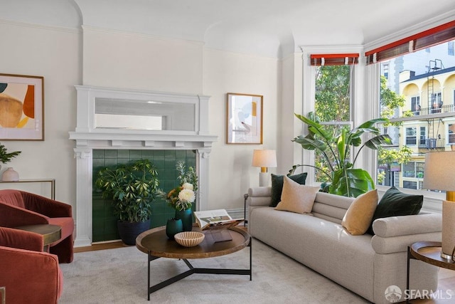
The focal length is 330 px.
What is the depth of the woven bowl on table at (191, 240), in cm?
274.9
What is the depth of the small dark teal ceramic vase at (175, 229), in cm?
289.7
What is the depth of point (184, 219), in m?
2.959
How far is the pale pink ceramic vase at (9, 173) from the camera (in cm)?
377.1
